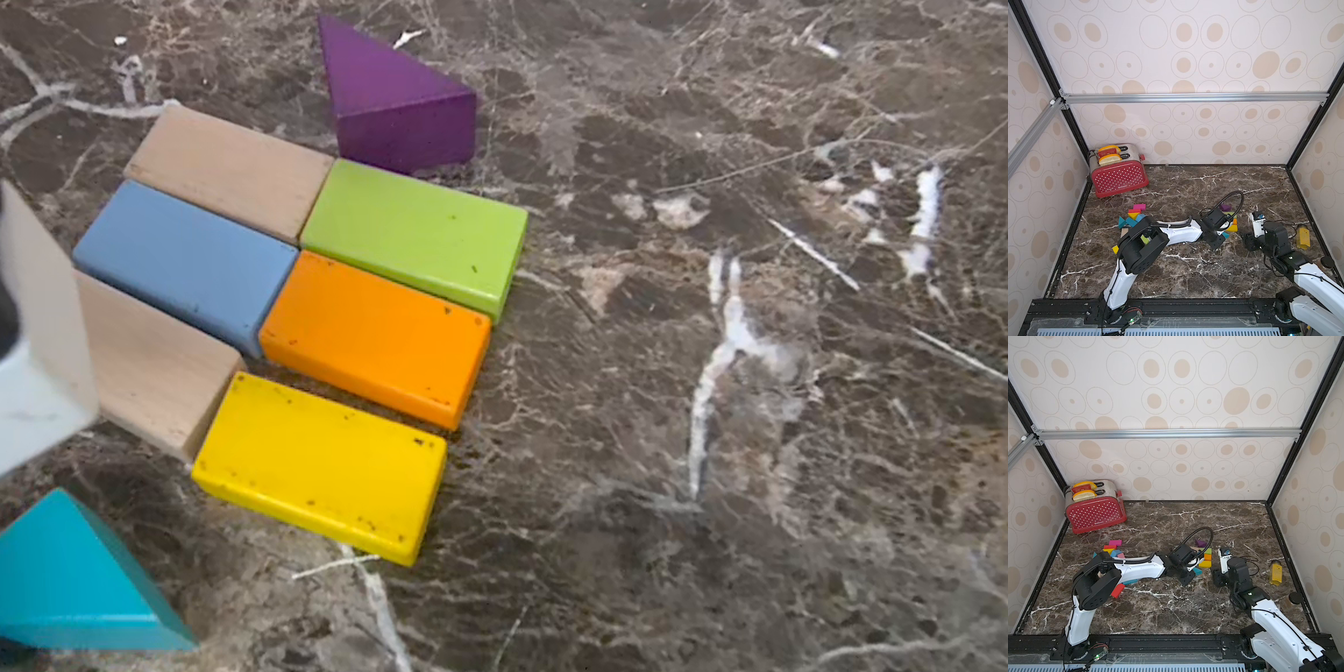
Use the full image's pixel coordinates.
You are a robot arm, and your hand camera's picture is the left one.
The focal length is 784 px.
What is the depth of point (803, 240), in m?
0.233
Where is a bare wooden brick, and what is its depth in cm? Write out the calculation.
Location: (155, 373)
Edge pixels: (108, 419), (164, 314)
Span in pixels = √((164 − 108)² + (419 − 314)²) = 119 px
Actual span ≈ 3.0 cm
Depth = focal length × actual span / span in pixels = 784 × 3.0 / 119 = 19.8 cm
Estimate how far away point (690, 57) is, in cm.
26.5
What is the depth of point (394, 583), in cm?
19.7
